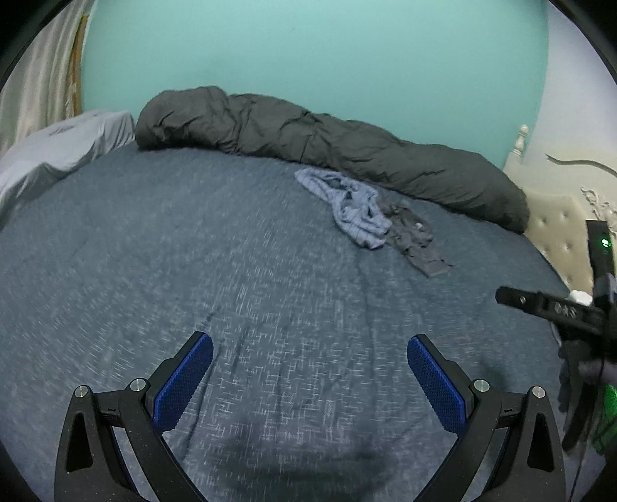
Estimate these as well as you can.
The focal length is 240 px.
Q1. Depth estimate for the spot at (x=196, y=373), please.
A1. That's 9.0 cm.

Q2. Compute the depth of the spot at (x=221, y=370) in camera coordinates.
A2. Roughly 23.7 cm from the viewpoint.

Q3. Distance of the spot at (x=129, y=295) from the lens?
A3. Depth: 26.7 cm.

Q4. What is the depth value of the spot at (x=227, y=138)?
A4. Approximately 71.5 cm.

Q5. Give the range difference of the spot at (x=117, y=256) relative to the spot at (x=276, y=377).
A5. The spot at (x=117, y=256) is 6.1 cm farther back.

Q6. For the log: distance between the spot at (x=227, y=138) and the spot at (x=117, y=256)?
A6. I'd say 59.2 cm.

Q7. The spot at (x=203, y=145) closer than 30 cm to the lens? Answer yes or no.
A7. No

